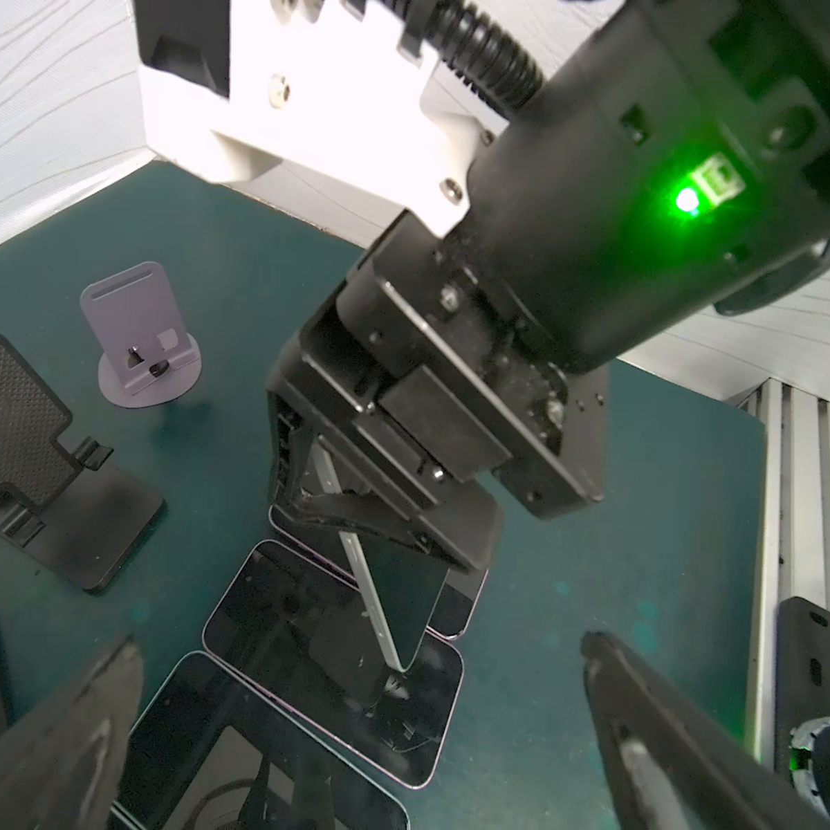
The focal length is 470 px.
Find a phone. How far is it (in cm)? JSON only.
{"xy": [288, 629], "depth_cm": 28.1}
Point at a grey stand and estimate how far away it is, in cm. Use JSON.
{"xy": [149, 367], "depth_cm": 35.8}
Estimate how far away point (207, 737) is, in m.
0.247
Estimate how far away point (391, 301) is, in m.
0.086
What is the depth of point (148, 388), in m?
0.382
